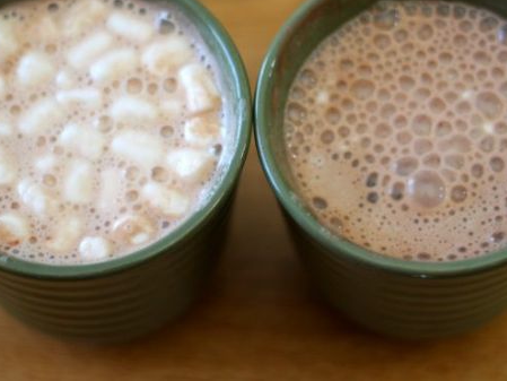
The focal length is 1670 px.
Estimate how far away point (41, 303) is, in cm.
42.7
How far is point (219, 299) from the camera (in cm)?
46.7
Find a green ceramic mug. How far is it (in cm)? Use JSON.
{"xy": [398, 278], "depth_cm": 41.0}
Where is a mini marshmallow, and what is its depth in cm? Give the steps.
Pixel: (166, 55)
Opposite edges: (142, 63), (190, 48)
Span in the image = sqrt((190 - 142)^2 + (63 - 48)^2) = 50 px
Actual span: about 1.4 cm
Depth = focal length * actual span / span in the image = 1670 * 1.4 / 50 = 46.8 cm
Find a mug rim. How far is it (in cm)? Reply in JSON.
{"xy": [111, 263], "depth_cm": 40.9}
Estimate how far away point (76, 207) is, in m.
0.433
